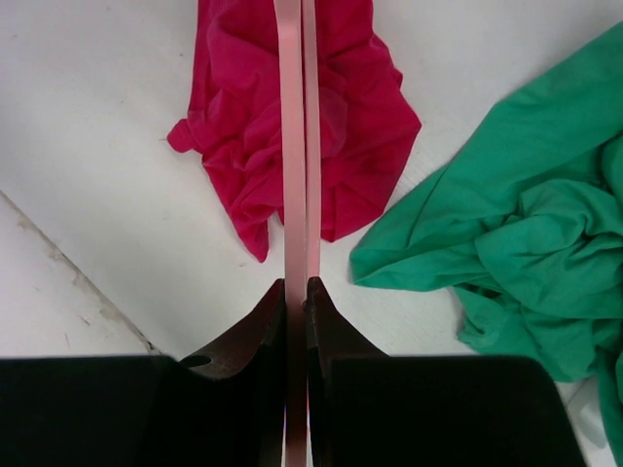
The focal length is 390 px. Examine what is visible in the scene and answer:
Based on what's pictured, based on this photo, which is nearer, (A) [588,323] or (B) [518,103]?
(A) [588,323]

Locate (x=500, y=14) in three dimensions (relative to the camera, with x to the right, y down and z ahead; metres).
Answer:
(0.174, -0.206, 0.352)

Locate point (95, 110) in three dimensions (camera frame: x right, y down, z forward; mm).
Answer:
(-209, -121, 366)

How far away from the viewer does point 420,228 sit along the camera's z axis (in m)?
0.342

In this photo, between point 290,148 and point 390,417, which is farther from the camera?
point 290,148

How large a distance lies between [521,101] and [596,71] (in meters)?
0.057

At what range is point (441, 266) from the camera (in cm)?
33.9

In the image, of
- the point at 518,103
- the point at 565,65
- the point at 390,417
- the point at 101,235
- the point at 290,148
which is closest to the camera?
the point at 390,417

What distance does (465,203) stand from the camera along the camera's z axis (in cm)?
34.0

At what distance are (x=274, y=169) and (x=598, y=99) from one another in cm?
27.8

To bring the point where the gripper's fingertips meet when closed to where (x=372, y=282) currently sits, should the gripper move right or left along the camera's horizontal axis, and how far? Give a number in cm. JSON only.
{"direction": "right", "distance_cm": 5.9}

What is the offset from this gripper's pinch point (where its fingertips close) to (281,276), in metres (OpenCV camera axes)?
(-0.024, 0.019, 0.212)

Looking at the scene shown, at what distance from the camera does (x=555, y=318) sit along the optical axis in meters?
0.326

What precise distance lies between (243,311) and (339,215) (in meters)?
0.127

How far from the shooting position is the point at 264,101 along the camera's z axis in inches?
11.01

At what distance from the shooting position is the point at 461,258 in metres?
0.340

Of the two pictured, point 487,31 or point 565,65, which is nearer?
point 565,65

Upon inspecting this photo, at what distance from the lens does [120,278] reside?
365 millimetres

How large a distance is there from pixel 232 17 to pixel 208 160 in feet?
0.389

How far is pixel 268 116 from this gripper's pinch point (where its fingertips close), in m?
0.168

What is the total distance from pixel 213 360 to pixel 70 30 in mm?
427

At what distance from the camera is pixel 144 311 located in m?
0.364

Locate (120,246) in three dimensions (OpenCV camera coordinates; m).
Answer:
(-0.184, 0.010, 0.365)

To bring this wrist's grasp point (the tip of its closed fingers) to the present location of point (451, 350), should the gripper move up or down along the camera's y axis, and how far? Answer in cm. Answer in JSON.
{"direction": "down", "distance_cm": 8.7}

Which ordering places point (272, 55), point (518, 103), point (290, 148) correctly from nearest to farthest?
point (290, 148)
point (272, 55)
point (518, 103)

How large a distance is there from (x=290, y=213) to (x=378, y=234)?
0.783 ft

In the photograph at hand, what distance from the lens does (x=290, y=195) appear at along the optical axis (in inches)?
4.83
